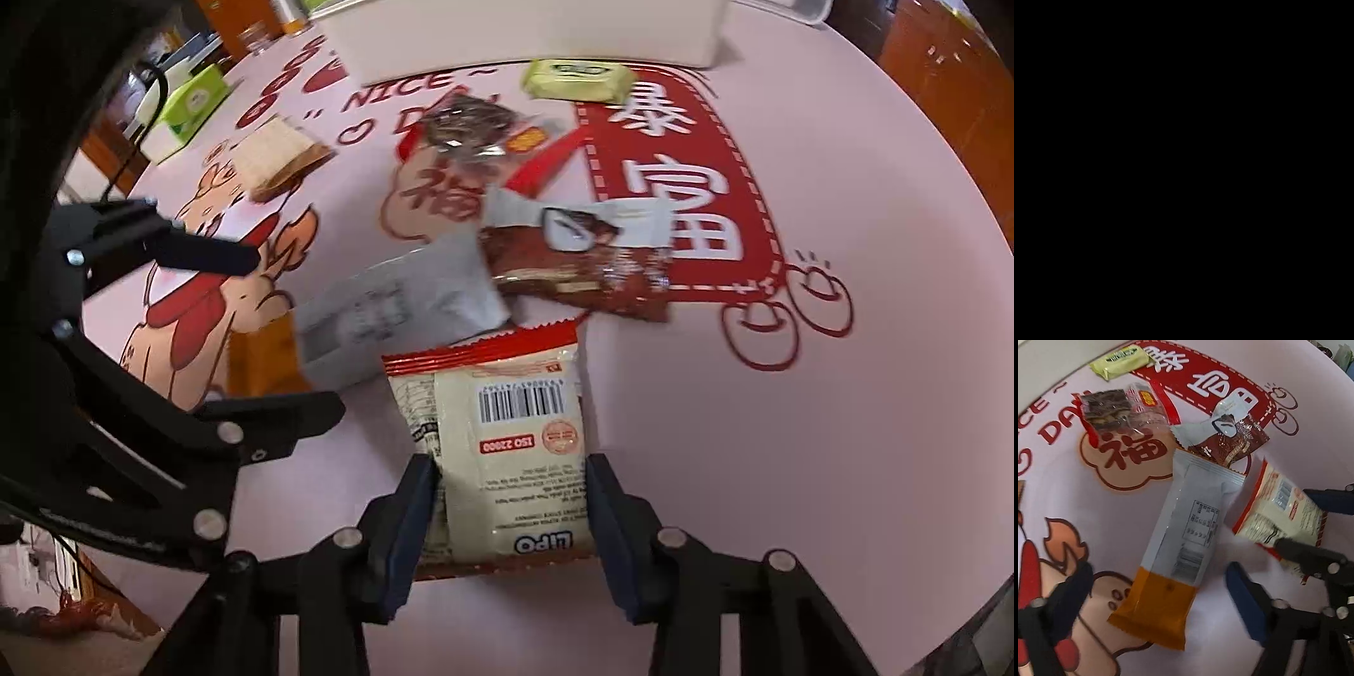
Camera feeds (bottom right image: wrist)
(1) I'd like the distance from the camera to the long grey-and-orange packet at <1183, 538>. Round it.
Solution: approx. 11 cm
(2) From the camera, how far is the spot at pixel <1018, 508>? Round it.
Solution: approx. 12 cm
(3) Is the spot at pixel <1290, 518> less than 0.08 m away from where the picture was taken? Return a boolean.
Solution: false
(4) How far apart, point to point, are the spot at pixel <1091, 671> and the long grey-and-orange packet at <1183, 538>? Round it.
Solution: approx. 13 cm
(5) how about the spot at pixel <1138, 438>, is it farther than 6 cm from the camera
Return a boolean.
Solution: true
